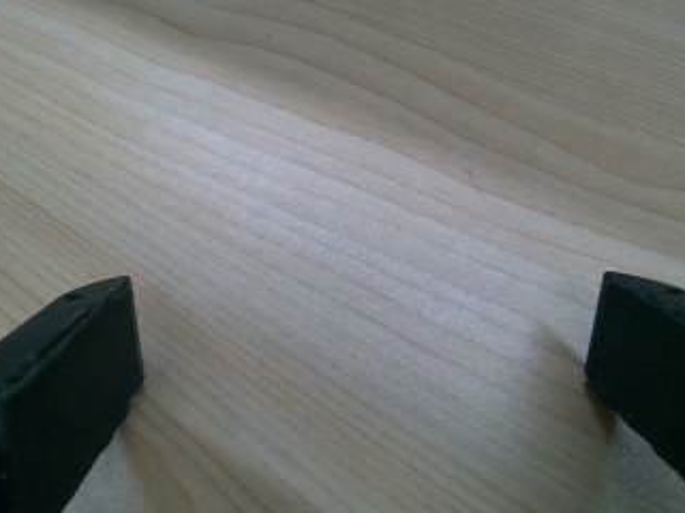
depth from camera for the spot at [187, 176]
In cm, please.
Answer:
11.9
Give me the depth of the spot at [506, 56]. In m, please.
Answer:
0.143
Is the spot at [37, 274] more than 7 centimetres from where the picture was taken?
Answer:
yes
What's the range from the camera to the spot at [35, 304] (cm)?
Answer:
10.2
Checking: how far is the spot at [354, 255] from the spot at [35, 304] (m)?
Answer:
0.073
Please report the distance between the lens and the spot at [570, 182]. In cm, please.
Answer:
12.2
